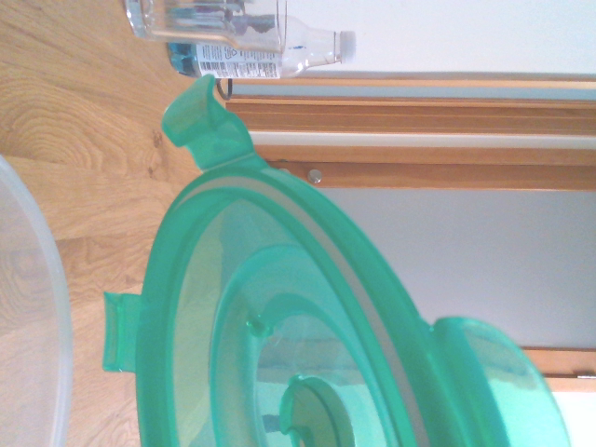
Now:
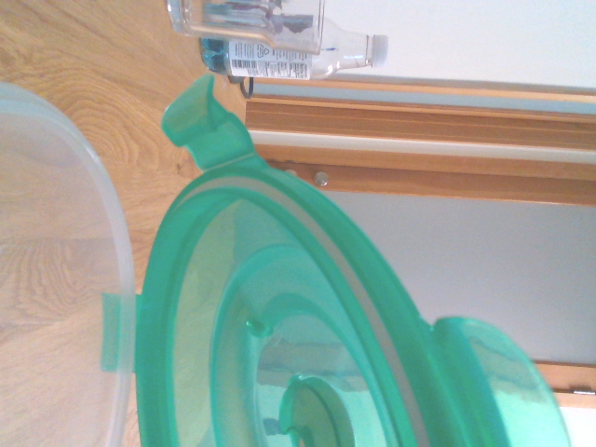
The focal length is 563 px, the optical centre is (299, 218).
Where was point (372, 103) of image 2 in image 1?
[361, 99]
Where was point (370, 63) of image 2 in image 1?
[339, 60]
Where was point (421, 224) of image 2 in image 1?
[416, 217]
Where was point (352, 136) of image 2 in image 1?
[343, 132]
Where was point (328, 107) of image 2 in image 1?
[317, 105]
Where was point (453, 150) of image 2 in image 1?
[444, 142]
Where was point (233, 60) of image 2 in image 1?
[201, 63]
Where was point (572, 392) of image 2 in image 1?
[576, 377]
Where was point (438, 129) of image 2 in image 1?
[428, 122]
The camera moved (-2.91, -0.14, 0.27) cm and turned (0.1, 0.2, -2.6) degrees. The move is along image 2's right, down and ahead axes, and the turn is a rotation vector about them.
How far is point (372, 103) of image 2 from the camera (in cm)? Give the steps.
Match in image 1: (361, 99)
Lens distortion: small
Without the rotation = (361, 99) rotated by (-0.1, -0.2, 2.6) degrees = (364, 103)
Parallax in x = 364 - 372 = -8 px, too small to triangulate
Estimated depth ≈ 230.5 cm
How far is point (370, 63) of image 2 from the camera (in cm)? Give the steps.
Match in image 1: (339, 60)
Lens distortion: small
Without the rotation = (339, 60) rotated by (-0.1, -0.2, 2.6) degrees = (344, 63)
Parallax in x = 344 - 370 = -26 px
Pixels from centre = 344 - 299 = 45 px
Depth = (focal length · move right - pixels from centre · move ahead) / parallax = (563 · (-2.91) - 45 · 0.27) / (-26) = (-1638.33 - 12.15) / (-26) = -1650.48 / (-26) = 63.5 cm
